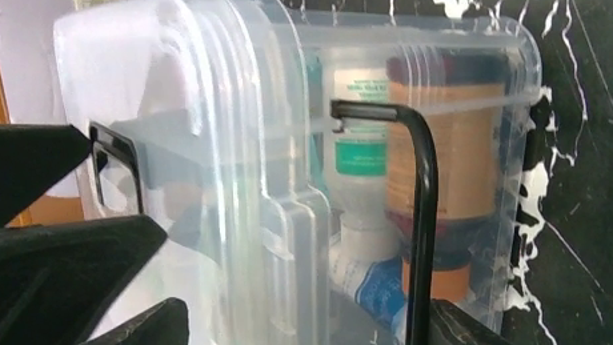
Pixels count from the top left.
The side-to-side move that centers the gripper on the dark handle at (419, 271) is 3.0 centimetres to the right.
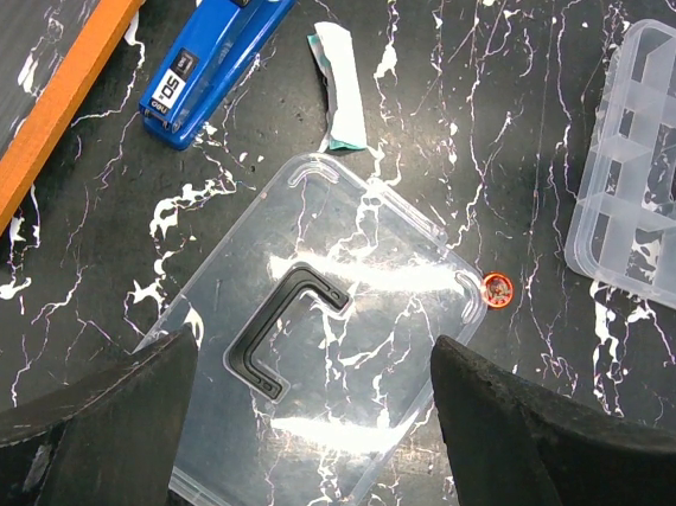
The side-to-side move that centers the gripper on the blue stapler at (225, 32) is 5.4 centimetres to the left.
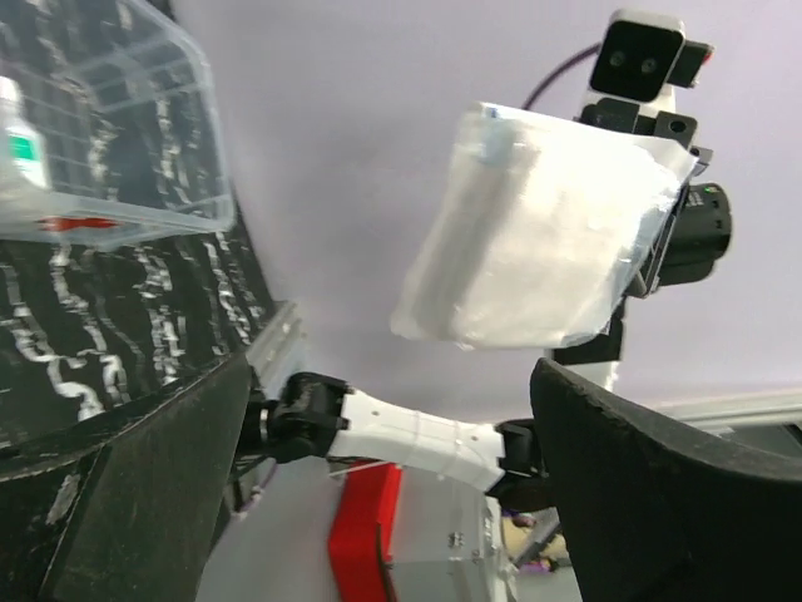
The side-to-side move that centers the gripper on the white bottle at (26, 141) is 24.6 centimetres to the left.
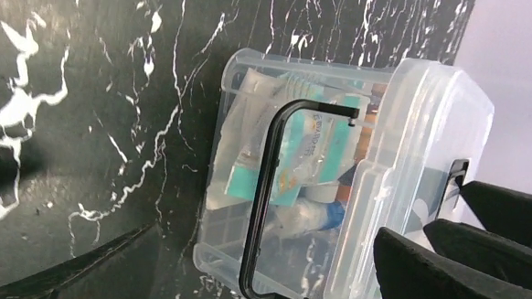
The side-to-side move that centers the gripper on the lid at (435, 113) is 7.0 centimetres to the right.
